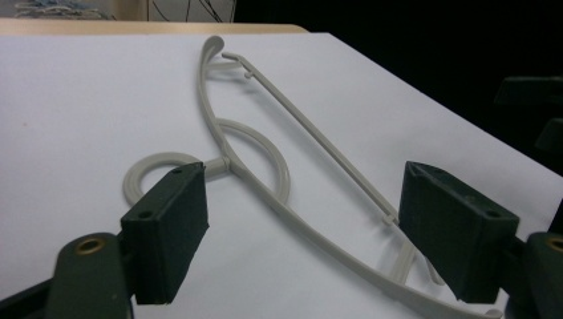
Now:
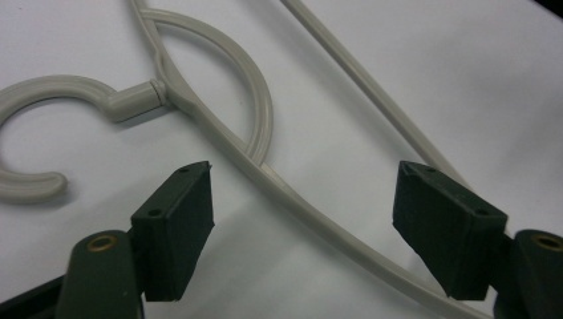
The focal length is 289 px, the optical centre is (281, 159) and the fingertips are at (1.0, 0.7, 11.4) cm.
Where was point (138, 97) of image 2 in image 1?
[215, 165]
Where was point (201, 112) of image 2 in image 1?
[249, 175]
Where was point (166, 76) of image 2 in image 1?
[229, 154]
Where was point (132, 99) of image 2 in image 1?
[211, 166]
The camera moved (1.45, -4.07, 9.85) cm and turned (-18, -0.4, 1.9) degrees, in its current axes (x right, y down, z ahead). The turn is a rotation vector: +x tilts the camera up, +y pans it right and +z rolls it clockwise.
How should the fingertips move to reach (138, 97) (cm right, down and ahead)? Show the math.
Match in image 1: (215, 165)
Lens distortion: small
With the camera's turn undone = (215, 165) rotated by (18, 0.4, -1.9) degrees = (213, 74)
Parallax in x = 213 − 138 = 75 px
Pixels from centre = 213 − 281 = -68 px
Depth = (focal length × move right − pixels from centre × move ahead) ÷ parallax = (289 × 1.45 − (-68) × 9.85) ÷ 75 = (419.05 − (-669.8)) ÷ 75 = 1088.85 ÷ 75 = 14.5 cm
Right of the camera = (x − centre x) × depth ÷ focal length = (138 − 281) × 14.5 ÷ 289 = -7.2 cm
Down from the camera = (y − centre y) × depth ÷ focal length = (97 − 159) × 14.5 ÷ 289 = -3.1 cm
Offset = (right, down, depth) − fingertips = (-7.2, -3.1, 14.5) − (1.0, 0.7, 11.4) = (-8.2, -3.8, 3.1) cm
Between the fingers? no
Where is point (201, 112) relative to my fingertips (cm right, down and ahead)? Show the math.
Match in image 1: (249, 175)
Lens distortion: small
With the camera's turn undone = (249, 175) rotated by (18, 0.4, -1.9) degrees = (249, 84)
Parallax in x = 249 − 201 = 48 px
Pixels from centre = 249 − 281 = -32 px
Depth = (focal length × move right − pixels from centre × move ahead) ÷ parallax = (289 × 1.45 − (-32) × 9.85) ÷ 48 = (419.05 − (-315.2)) ÷ 48 = 734.25 ÷ 48 = 15.3 cm
Right of the camera = (x − centre x) × depth ÷ focal length = (201 − 281) × 15.3 ÷ 289 = -4.2 cm
Down from the camera = (y − centre y) × depth ÷ focal length = (112 − 159) × 15.3 ÷ 289 = -2.5 cm
Offset = (right, down, depth) − fingertips = (-4.2, -2.5, 15.3) − (1.0, 0.7, 11.4) = (-5.2, -3.2, 3.9) cm
Between the fingers? no
